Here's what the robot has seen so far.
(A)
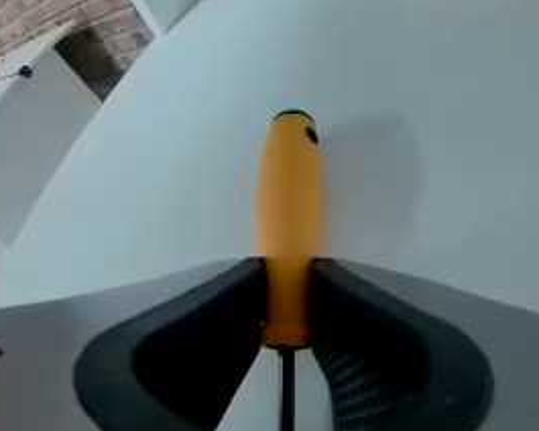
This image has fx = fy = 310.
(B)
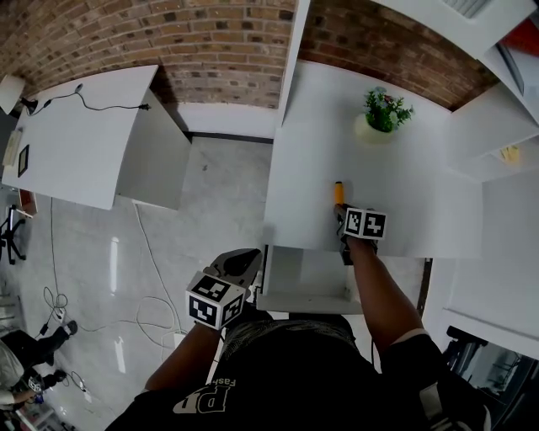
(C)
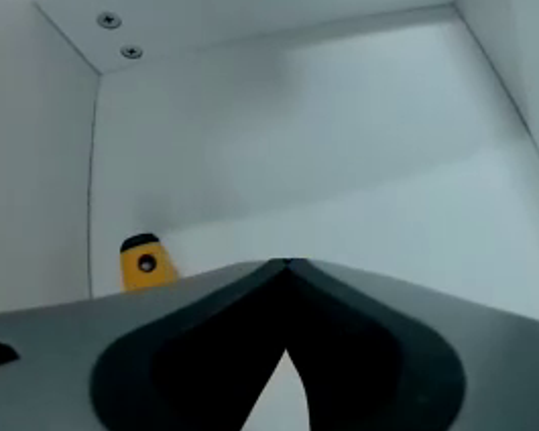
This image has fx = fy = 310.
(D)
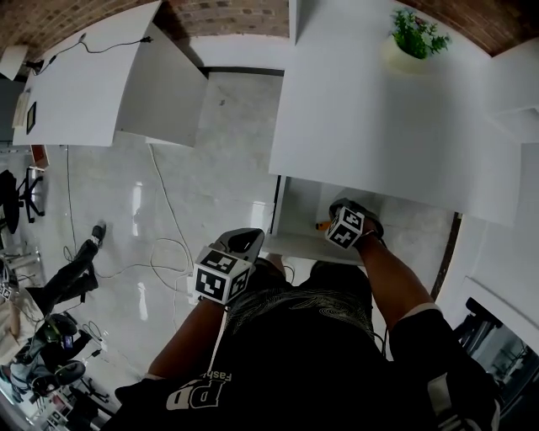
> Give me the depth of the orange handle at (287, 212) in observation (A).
4.7 in.
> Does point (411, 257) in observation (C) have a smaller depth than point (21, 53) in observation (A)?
Yes.
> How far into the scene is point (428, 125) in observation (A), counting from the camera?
5.1 in.
